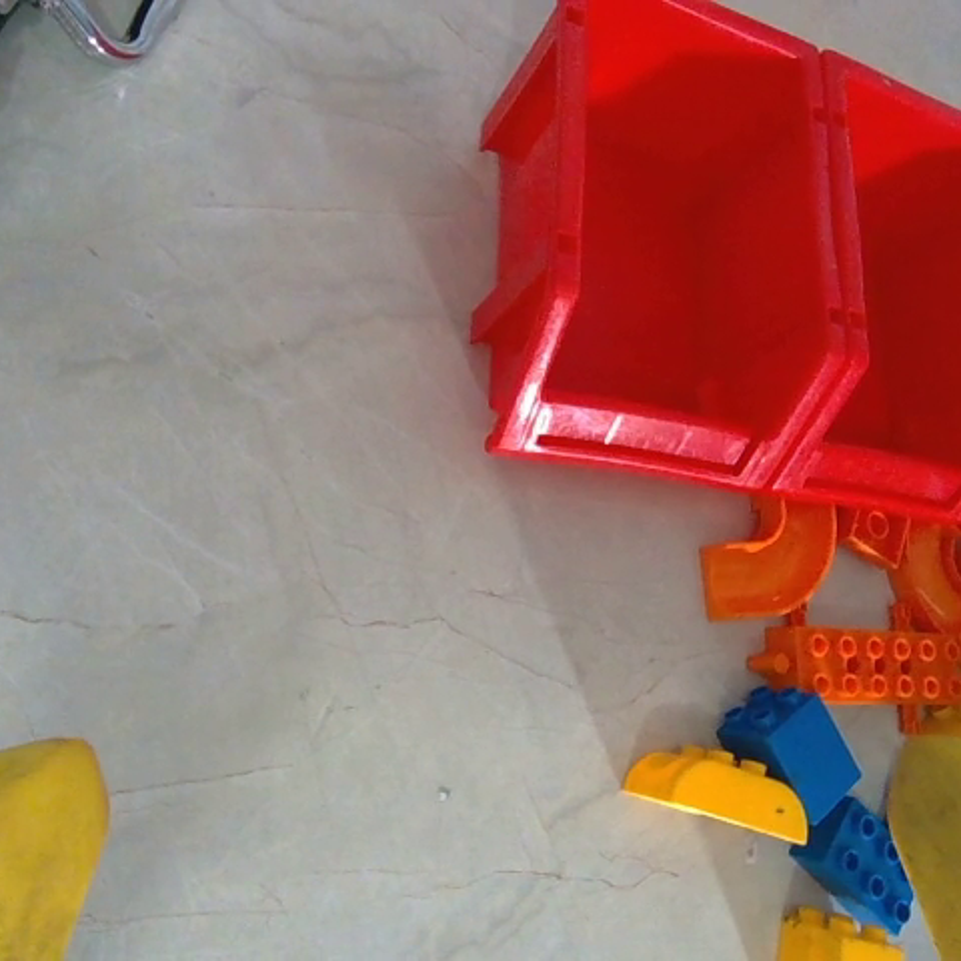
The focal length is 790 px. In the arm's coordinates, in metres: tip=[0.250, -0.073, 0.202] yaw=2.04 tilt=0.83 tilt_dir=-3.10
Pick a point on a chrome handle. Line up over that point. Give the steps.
Chrome handle: pixel (97, 49)
Spot straight below the gripper: (255, 734)
Gap right in the picture ≈ -0.075 m
Gap up in the picture ≈ 0.226 m
Picture right, in the arm's axes = (cos(yaw), sin(yaw)) = (cos(2.04), sin(2.04)) = (-0.452, 0.892)
Picture up, in the arm's axes = (-sin(yaw), cos(yaw)) = (-0.892, -0.452)
Move = gap right * picture right + gap up * picture up = -0.075 * (-0.452, 0.892) + 0.226 * (-0.892, -0.452) = (-0.168, -0.169) m
New position = tip + move = (0.250, -0.073) + (-0.168, -0.169) = (0.082, -0.242) m
Distance to move = sqrt((-0.168)^2 + (-0.169)^2) = 0.238 m
Lined up already (within 0.02 m)? 0.238 >= 0.02, so no
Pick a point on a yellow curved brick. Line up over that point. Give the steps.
Yellow curved brick: pixel (697, 781)
Spot straight below the gripper: (255, 734)
Gap right in the picture ≈ 0.149 m
Gap up in the picture ≈ -0.018 m
Picture right, in the arm's axes = (cos(yaw), sin(yaw)) = (cos(2.04), sin(2.04)) = (-0.452, 0.892)
Picture up, in the arm's axes = (-sin(yaw), cos(yaw)) = (-0.892, -0.452)
Move = gap right * picture right + gap up * picture up = 0.149 * (-0.452, 0.892) + (-0.018) * (-0.892, -0.452) = (-0.051, 0.141) m
New position = tip + move = (0.250, -0.073) + (-0.051, 0.141) = (0.199, 0.068) m
Distance to move = sqrt((-0.051)^2 + 0.141^2) = 0.150 m
Lined up already (within 0.02 m)? 0.150 >= 0.02, so no
